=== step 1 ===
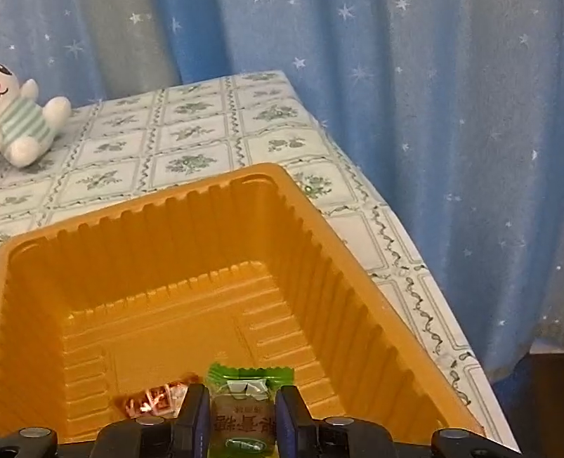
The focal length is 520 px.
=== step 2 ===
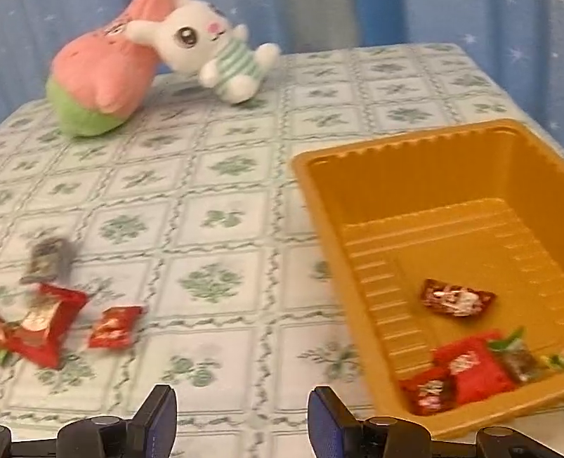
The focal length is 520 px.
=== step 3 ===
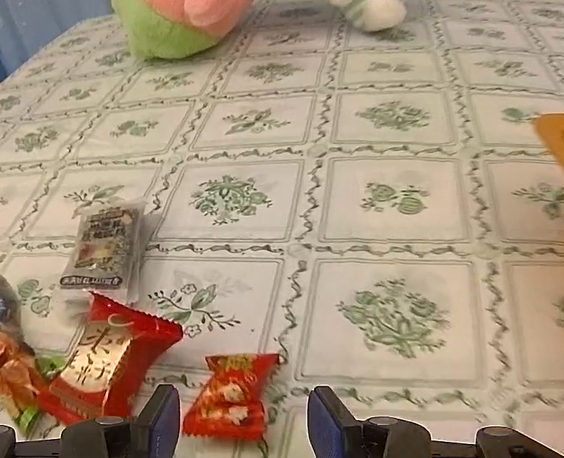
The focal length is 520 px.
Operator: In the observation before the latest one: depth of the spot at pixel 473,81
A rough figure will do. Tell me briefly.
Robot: 64 cm.
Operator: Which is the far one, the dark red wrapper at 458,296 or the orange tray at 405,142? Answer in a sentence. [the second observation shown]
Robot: That would be the orange tray.
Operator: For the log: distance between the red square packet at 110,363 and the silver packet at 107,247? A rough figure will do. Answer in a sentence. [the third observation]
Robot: That's roughly 8 cm.
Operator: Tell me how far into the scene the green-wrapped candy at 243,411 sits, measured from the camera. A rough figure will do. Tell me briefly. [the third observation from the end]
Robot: About 13 cm from the camera.
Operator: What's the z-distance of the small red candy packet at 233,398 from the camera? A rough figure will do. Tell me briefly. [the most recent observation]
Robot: Close to 20 cm.
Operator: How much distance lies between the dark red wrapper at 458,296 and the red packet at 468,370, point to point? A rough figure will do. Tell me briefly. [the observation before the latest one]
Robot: Somewhere around 7 cm.
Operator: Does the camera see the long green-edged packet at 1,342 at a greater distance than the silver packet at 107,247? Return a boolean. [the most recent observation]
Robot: False
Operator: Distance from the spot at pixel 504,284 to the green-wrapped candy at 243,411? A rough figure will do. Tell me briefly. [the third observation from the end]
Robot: Close to 90 cm.
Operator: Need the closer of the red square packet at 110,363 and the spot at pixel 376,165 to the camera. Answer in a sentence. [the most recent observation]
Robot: I'd say the red square packet at 110,363.
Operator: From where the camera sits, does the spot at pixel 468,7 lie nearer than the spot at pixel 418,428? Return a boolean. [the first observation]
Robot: False
